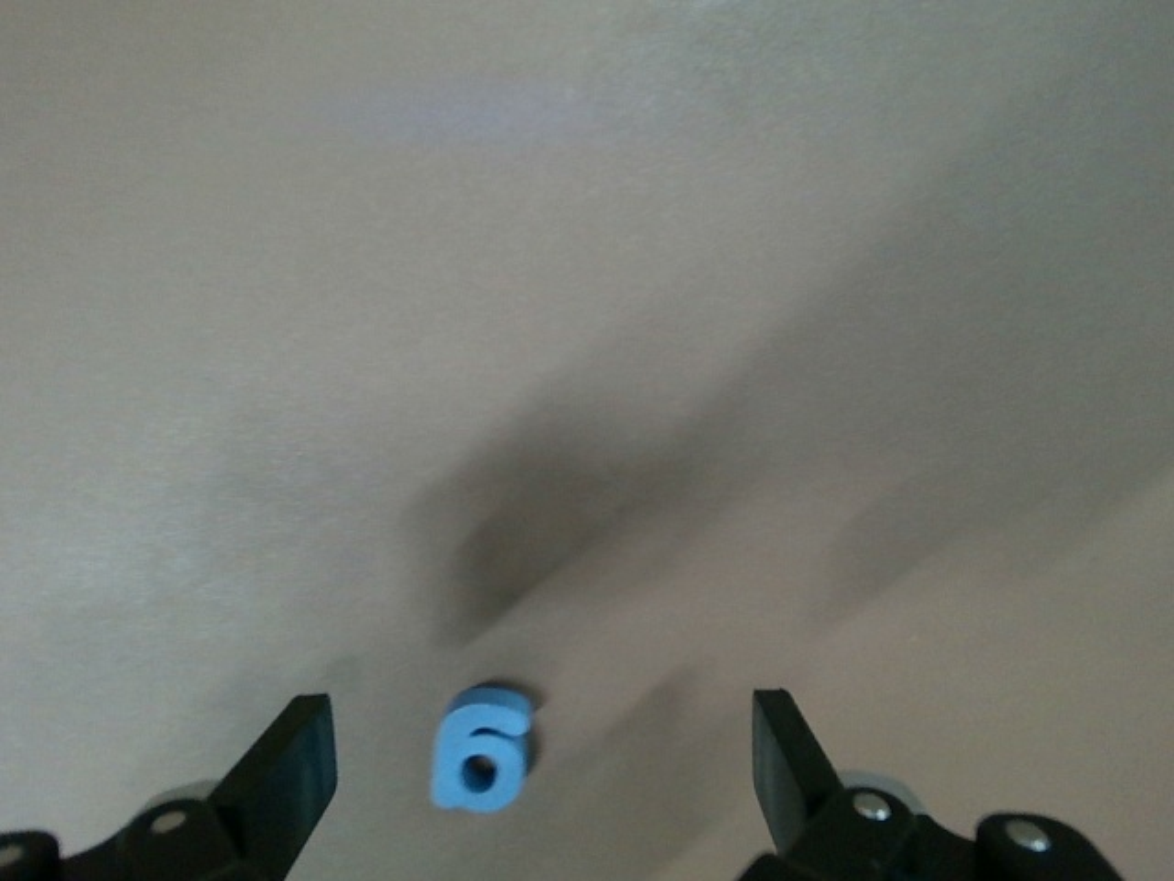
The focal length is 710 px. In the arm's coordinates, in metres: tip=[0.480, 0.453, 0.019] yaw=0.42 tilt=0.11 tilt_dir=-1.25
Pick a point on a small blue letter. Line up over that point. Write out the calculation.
Small blue letter: at (483, 749)
Spot straight below the gripper: (550, 650)
Offset right in the image ≈ -0.017 m
Offset up in the image ≈ -0.023 m
Image right, in the arm's axes = (cos(yaw), sin(yaw)) = (cos(0.42), sin(0.42)) = (0.913, 0.408)
Image up, in the arm's axes = (-sin(yaw), cos(yaw)) = (-0.408, 0.913)
Move = offset right × image right + offset up × image up = -0.017 × (0.913, 0.408) + (-0.023) × (-0.408, 0.913) = (-0.006, -0.028) m
Target = tip + move = (0.480, 0.453) + (-0.006, -0.028) = (0.474, 0.425) m
Distance to move = √((-0.006)² + (-0.028)²) = 0.029 m
Lined up before moving (within 0.02 m)? 0.029 ≥ 0.02, so no
